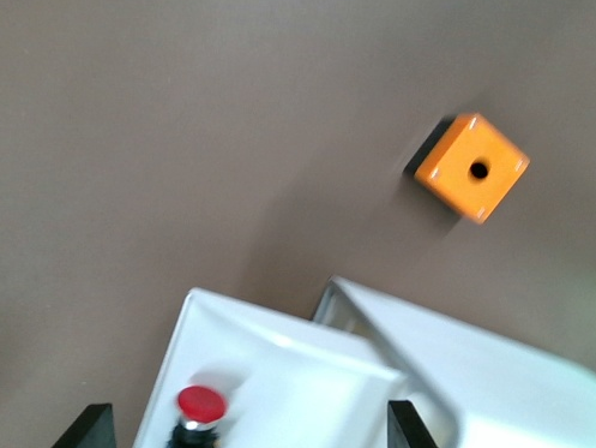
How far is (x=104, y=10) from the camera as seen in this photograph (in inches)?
16.81

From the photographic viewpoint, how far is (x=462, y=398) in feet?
0.89

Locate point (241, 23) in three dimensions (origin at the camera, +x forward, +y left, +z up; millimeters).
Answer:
(450, 54, 192)

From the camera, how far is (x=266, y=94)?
46.7cm

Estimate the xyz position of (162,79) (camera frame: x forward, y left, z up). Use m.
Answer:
(0.448, 0.131, 0.139)

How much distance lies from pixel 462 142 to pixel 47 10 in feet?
1.32

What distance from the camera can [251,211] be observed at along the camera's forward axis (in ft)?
1.61

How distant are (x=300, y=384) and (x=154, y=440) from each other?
0.12m

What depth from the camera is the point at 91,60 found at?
1.423 ft

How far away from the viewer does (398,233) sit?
0.52 m

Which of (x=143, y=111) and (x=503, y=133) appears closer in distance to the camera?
(x=143, y=111)

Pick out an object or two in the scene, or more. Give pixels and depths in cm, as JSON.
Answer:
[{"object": "button", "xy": [196, 435], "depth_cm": 33.1}, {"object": "drawer", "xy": [256, 327], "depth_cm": 30.8}]

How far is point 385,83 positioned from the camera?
19.09 inches

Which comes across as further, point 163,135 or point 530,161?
point 530,161

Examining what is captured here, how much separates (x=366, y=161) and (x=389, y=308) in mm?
155

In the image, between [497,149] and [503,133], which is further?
[503,133]

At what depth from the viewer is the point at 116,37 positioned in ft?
1.42

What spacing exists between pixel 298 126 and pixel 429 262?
216 mm
